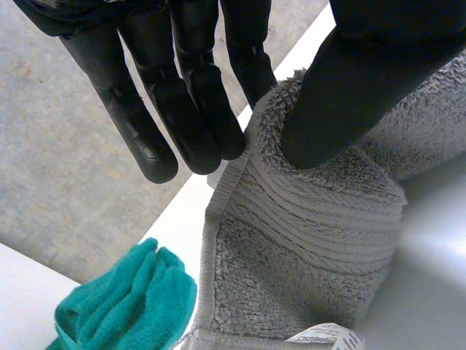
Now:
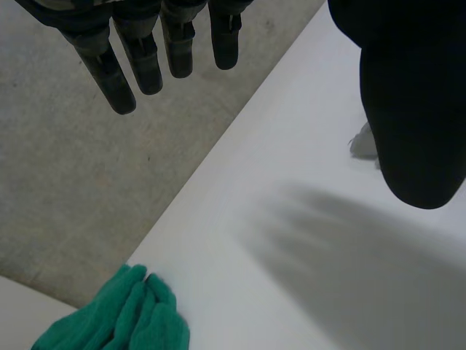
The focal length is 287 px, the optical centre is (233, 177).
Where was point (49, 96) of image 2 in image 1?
[71, 92]
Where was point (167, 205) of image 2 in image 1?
[174, 195]
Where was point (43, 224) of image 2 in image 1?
[61, 209]
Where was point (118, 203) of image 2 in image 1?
[129, 192]
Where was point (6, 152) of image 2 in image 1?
[32, 142]
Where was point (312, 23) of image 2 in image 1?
[311, 30]
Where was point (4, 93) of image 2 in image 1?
[31, 89]
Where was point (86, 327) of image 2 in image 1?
[106, 286]
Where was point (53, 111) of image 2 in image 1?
[74, 105]
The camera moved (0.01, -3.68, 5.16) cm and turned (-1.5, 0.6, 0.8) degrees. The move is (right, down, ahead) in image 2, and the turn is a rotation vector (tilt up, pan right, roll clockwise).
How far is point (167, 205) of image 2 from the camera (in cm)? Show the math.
Same point in image 1: (174, 195)
Lens distortion: small
With the camera's turn undone = (174, 195) rotated by (1.5, -0.6, -0.8) degrees = (171, 188)
Disparity in y = 188 - 205 = -17 px
Pixels from centre = 188 - 177 = 11 px
Depth = (focal length · move down - pixels from centre · move ahead) / disparity = (287 · (-3.68) - 11 · 5.16) / (-17) = (-1056.16 - 56.76) / (-17) = -1112.92 / (-17) = 65.5 cm
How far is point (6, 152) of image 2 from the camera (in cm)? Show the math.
Same point in image 1: (32, 142)
Lens distortion: small
With the camera's turn undone = (32, 142) rotated by (1.5, -0.6, -0.8) degrees = (26, 137)
Disparity in x = 26 - 6 = 20 px
Pixels from centre = 26 - 233 = -207 px
Depth = (focal length · move right - pixels from centre · move ahead) / disparity = (287 · 0.01 - (-207) · 5.16) / 20 = (2.87 - (-1068.12)) / 20 = 1070.99 / 20 = 53.5 cm
